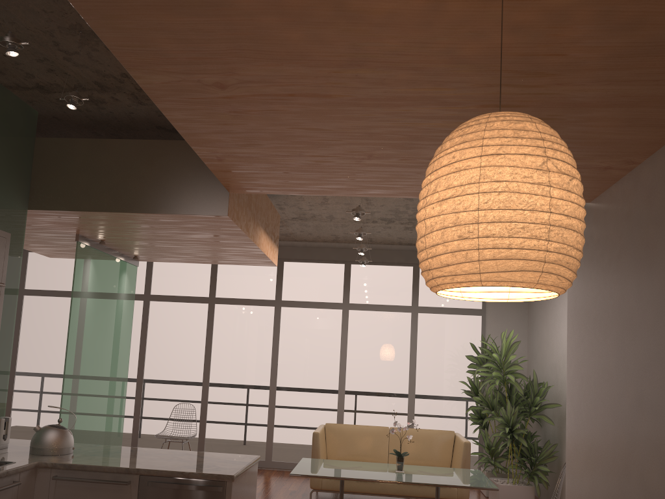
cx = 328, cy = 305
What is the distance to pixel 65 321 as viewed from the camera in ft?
29.1

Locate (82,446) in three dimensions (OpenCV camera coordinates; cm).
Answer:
(-175, 100, 408)

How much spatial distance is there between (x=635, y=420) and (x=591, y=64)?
196 cm

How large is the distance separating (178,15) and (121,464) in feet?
8.33

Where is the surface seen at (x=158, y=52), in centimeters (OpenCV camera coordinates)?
(-69, -103, 234)

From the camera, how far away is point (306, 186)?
3998 millimetres

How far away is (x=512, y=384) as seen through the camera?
23.6ft

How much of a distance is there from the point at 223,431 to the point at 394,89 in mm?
6831

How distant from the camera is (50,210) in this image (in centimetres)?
437

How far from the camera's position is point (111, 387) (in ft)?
19.6

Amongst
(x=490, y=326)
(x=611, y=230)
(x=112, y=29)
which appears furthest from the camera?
(x=490, y=326)

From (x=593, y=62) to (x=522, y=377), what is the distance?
485 cm

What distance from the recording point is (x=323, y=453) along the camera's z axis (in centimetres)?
668

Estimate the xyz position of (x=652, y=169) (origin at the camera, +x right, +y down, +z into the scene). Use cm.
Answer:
(176, -74, 311)

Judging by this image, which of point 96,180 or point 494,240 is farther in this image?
point 96,180

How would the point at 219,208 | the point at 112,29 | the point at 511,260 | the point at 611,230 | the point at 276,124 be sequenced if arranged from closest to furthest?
1. the point at 511,260
2. the point at 112,29
3. the point at 276,124
4. the point at 611,230
5. the point at 219,208

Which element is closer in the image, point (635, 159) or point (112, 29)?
point (112, 29)

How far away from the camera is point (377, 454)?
703 centimetres

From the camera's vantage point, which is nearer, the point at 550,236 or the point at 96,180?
the point at 550,236

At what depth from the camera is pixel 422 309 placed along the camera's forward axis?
27.7ft

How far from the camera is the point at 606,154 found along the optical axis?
124 inches

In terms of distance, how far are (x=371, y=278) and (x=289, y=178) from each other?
189 inches

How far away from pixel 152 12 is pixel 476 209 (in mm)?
1497
